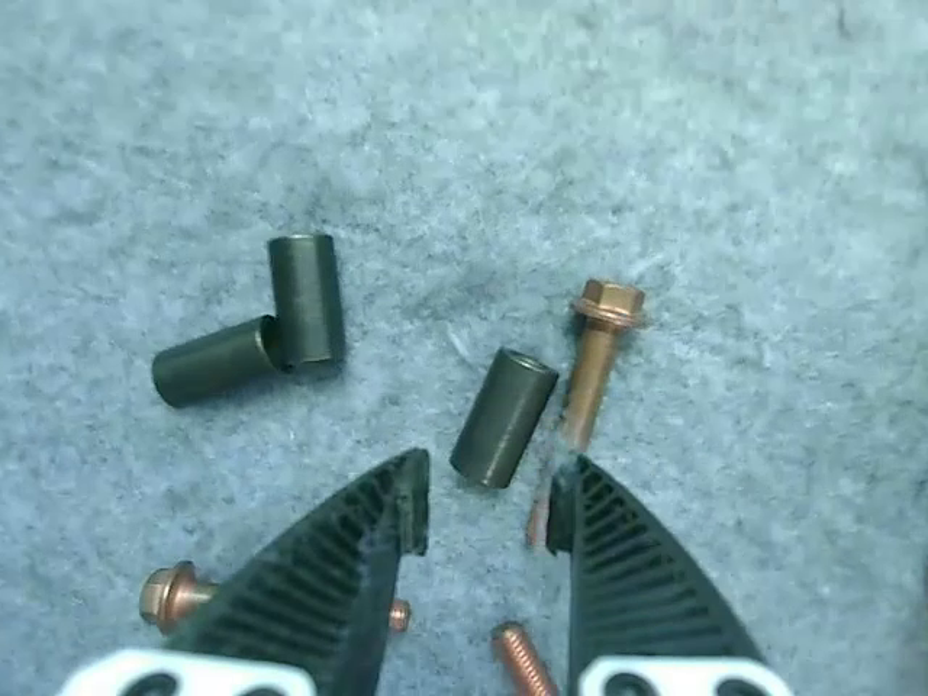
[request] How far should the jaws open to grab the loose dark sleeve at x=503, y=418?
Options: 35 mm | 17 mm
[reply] 17 mm
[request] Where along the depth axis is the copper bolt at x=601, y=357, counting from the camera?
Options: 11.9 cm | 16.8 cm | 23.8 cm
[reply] 16.8 cm
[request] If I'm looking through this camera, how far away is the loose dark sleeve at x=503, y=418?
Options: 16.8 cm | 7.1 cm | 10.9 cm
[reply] 16.8 cm
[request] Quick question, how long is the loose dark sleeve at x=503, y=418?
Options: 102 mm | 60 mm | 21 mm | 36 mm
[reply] 36 mm
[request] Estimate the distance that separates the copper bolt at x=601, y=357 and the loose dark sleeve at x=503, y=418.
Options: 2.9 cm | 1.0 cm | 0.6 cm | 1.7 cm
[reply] 2.9 cm
